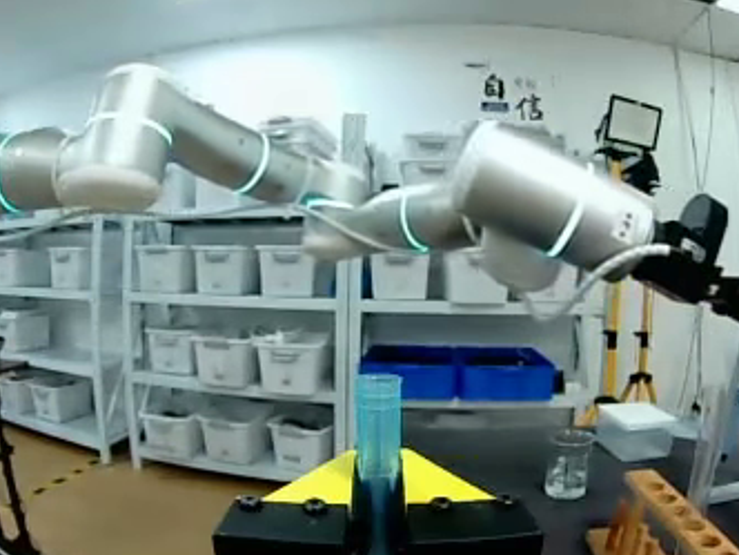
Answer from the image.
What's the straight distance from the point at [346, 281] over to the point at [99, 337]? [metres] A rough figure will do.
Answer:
The distance is about 1.38 m.
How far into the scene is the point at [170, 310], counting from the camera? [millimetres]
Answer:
Approximately 2658 mm.
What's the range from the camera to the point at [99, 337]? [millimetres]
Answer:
It's 2199 mm away.
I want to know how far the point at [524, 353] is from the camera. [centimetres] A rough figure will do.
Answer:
The point at [524, 353] sits about 232 cm away.
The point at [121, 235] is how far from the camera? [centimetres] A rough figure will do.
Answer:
It's about 243 cm away.
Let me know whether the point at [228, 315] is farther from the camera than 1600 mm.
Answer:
yes
